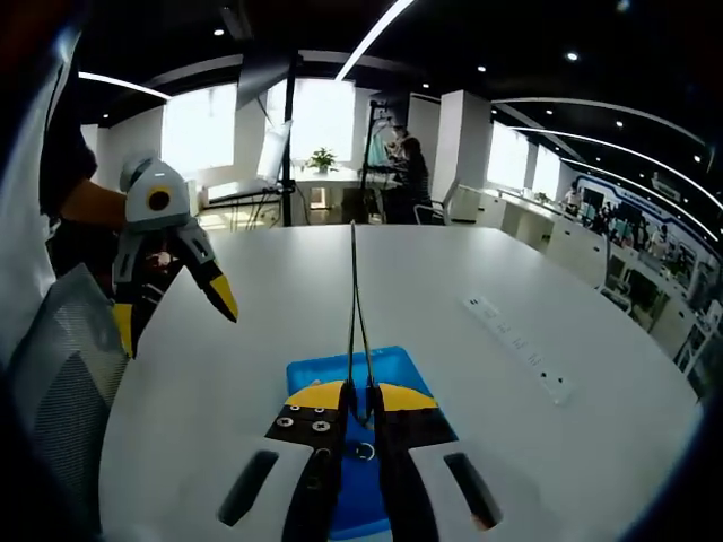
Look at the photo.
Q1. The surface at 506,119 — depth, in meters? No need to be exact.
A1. Seen from the camera, the surface at 506,119 lies at a depth of 3.52 m.

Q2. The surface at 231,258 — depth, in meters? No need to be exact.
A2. Seen from the camera, the surface at 231,258 lies at a depth of 0.51 m.

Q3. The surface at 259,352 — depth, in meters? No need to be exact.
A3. Seen from the camera, the surface at 259,352 lies at a depth of 0.28 m.

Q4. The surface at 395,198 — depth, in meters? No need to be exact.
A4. Seen from the camera, the surface at 395,198 lies at a depth of 2.31 m.

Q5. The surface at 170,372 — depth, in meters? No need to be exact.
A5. Seen from the camera, the surface at 170,372 lies at a depth of 0.21 m.

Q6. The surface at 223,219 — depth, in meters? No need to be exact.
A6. Seen from the camera, the surface at 223,219 lies at a depth of 3.22 m.

